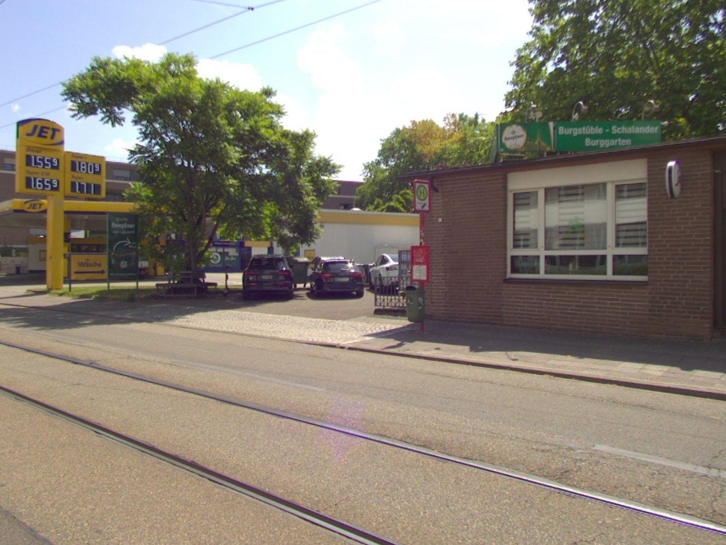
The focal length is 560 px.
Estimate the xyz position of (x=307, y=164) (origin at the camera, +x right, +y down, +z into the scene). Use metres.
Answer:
(-2.42, -4.60, 24.19)

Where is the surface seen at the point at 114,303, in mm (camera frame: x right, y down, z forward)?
(-8718, 1069, 19130)

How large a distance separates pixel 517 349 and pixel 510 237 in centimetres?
359

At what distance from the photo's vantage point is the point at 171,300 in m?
20.0

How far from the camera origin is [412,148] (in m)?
64.1

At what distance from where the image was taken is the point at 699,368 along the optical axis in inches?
310

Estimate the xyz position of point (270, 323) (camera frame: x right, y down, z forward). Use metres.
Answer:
(-2.28, 1.21, 13.62)

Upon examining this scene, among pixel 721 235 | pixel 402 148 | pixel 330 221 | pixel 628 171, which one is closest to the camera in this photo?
pixel 721 235

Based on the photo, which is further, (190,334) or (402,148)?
(402,148)

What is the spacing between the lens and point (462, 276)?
1279 cm

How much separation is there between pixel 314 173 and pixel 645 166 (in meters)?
16.0

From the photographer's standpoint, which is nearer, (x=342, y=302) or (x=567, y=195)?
(x=567, y=195)

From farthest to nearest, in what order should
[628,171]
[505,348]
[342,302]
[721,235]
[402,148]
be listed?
[402,148] > [342,302] > [628,171] > [721,235] > [505,348]

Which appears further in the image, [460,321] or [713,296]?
[460,321]

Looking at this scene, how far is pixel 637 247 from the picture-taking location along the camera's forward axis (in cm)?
1091

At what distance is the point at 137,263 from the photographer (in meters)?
22.4

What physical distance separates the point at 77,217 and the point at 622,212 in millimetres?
40792

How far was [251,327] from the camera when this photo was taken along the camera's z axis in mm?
13007

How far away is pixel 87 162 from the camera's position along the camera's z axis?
26.9 meters

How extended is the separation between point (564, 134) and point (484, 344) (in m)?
4.85

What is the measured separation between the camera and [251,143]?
2012 centimetres

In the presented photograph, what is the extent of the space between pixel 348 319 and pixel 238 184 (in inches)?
250

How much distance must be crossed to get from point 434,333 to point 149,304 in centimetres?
1142
